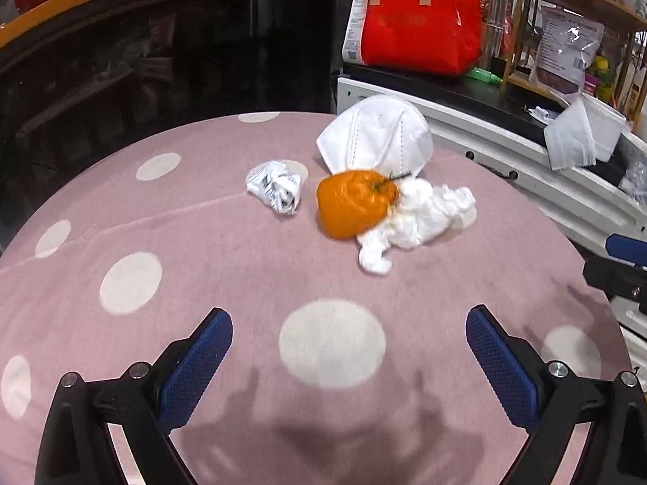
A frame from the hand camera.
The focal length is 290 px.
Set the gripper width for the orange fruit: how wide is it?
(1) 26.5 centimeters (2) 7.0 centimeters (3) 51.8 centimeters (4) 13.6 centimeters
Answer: (2)
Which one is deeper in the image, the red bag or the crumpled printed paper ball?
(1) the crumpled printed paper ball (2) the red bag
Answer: (2)
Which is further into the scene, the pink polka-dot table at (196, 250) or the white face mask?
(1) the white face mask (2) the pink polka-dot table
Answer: (1)
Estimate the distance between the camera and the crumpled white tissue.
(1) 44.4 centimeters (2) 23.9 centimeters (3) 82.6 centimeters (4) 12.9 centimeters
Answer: (2)
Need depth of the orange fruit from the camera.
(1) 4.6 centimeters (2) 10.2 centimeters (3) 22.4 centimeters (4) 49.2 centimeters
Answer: (3)
